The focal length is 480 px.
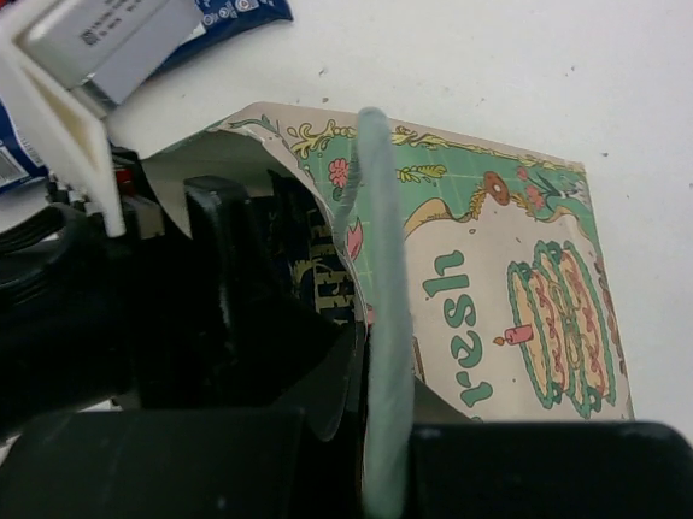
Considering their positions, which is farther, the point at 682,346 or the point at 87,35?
the point at 682,346

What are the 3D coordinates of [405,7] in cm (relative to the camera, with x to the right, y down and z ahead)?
(5.4, -22.9, 43.0)

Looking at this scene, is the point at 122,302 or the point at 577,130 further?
the point at 577,130

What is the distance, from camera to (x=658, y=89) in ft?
1.314

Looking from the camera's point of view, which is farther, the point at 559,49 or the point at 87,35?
the point at 559,49

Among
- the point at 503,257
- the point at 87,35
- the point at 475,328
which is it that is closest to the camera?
the point at 87,35

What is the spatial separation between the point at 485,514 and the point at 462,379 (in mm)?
159

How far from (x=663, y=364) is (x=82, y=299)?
0.409 metres

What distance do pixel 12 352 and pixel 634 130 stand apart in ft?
1.482

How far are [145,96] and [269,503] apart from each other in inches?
18.46

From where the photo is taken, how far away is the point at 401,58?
16.63 inches

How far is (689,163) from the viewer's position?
38.9 cm

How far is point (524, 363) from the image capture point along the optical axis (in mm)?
207

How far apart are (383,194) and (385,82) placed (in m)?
0.372

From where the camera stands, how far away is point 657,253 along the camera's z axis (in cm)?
38.0

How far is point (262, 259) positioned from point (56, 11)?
7.9cm

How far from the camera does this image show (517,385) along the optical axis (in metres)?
0.199

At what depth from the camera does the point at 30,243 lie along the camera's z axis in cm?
15.0

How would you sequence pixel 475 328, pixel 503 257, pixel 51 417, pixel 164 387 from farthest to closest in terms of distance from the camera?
pixel 503 257, pixel 475 328, pixel 164 387, pixel 51 417

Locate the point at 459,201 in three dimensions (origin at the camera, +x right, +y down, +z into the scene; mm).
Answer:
(52, -27, 218)

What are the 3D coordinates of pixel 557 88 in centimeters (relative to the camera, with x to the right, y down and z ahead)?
(18.5, -15.0, 40.7)

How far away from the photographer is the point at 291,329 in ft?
0.513

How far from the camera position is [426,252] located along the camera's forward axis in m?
0.190
